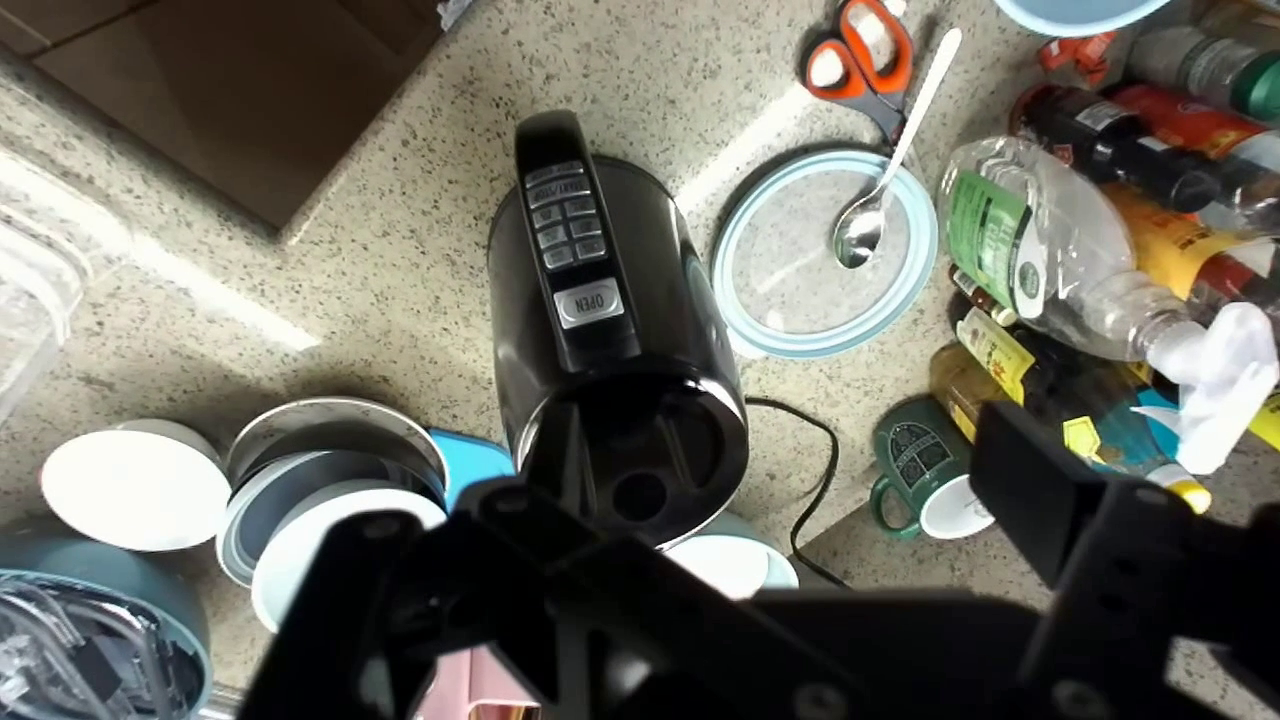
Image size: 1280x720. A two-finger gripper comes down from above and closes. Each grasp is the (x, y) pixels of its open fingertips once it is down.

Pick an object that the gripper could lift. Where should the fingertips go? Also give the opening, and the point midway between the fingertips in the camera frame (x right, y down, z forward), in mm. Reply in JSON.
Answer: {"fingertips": [[14, 302], [98, 317]], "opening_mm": 48, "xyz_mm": [-405, -36, 506]}

